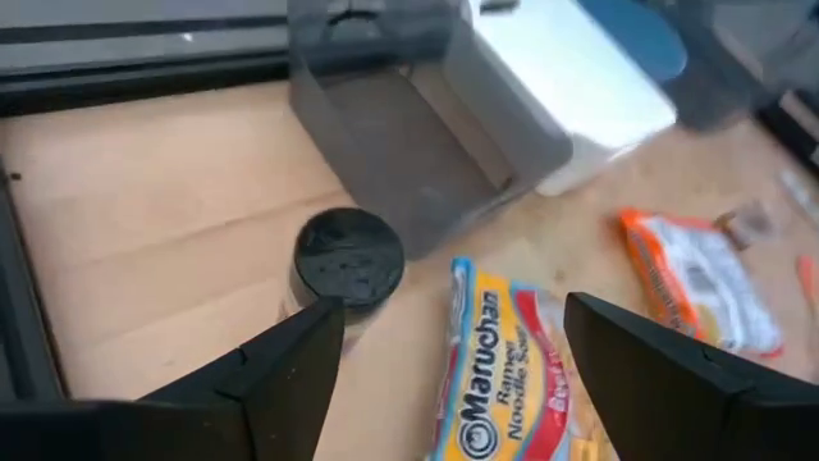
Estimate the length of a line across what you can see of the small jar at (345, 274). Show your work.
Physical size: about 4.1 cm
Edge pixels: (296, 243), (384, 300)
Size in the image = sqrt((384 - 296)^2 + (300 - 243)^2) = 105 px
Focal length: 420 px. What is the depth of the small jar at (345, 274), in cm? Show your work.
Distance = focal length * physical size / size in the image = 420 * 4.1 / 105 = 16.4 cm
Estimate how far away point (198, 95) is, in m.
0.307
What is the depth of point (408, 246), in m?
0.284
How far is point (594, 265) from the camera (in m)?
0.357
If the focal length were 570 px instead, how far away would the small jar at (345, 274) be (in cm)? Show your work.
Distance = focal length * physical size / size in the image = 570 * 4.1 / 105 = 22.3 cm
